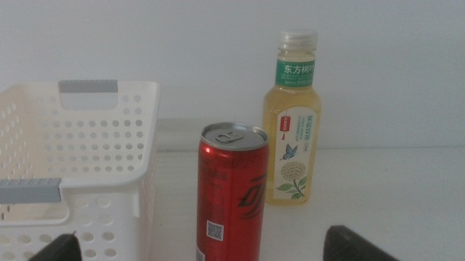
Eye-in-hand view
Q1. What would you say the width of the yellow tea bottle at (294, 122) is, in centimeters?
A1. Around 6.0 cm across.

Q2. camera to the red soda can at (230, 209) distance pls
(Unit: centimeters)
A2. The depth is 30.5 cm.

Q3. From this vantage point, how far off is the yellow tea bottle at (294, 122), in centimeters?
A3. Approximately 43.1 cm.

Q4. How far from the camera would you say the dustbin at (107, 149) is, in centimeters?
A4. 52.6 cm, roughly.

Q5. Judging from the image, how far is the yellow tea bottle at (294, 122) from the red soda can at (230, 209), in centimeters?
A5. Around 16.9 cm, point to point.

